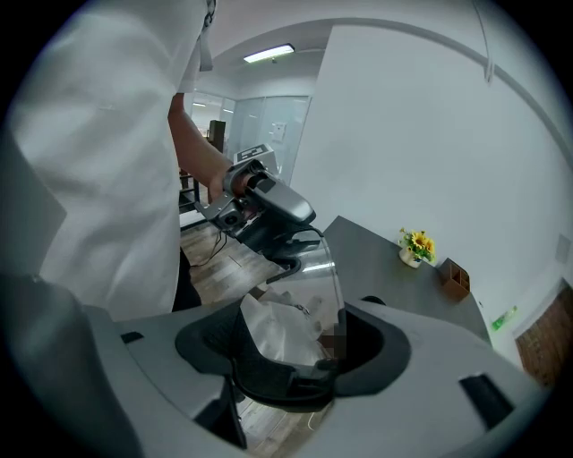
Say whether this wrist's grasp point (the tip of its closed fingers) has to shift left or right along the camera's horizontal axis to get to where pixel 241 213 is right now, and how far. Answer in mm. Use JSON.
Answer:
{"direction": "left", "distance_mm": 62}

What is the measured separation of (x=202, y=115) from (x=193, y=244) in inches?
136.57

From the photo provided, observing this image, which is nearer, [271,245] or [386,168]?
[271,245]

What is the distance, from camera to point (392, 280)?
452mm

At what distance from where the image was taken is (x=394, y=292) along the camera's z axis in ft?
1.30

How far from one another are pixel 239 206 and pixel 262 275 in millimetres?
1158

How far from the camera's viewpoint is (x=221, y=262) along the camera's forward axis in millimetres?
1236

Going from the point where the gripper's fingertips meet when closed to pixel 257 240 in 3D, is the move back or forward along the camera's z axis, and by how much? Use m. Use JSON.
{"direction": "forward", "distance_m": 0.090}

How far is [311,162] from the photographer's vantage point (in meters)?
0.84

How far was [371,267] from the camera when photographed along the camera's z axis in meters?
0.49

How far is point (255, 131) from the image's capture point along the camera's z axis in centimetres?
291.7

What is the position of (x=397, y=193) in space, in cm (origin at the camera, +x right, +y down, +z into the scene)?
(61.2, -20.7, 62.8)

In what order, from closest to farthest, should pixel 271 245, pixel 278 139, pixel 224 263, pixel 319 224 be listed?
pixel 271 245 < pixel 319 224 < pixel 224 263 < pixel 278 139

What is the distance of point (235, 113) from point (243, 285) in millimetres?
4410

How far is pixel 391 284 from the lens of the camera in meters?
0.43

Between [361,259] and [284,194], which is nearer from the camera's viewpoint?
[284,194]

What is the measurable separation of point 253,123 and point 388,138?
3.50 m

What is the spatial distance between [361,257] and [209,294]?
1.11 m

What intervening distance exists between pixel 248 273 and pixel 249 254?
0.25 meters

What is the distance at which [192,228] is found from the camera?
4.948 ft

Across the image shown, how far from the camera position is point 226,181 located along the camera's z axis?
0.577 ft

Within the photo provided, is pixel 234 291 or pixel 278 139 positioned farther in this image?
pixel 278 139

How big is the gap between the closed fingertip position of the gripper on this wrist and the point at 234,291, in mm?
1127

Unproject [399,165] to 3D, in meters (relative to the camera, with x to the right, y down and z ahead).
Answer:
(0.599, -0.355, 0.570)

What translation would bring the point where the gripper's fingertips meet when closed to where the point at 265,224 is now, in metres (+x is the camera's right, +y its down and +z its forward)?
(-0.027, -0.062, 0.084)

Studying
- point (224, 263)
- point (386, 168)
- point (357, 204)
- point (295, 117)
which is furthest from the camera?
point (295, 117)

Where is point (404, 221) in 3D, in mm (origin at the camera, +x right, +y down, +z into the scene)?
(675, -52, 653)
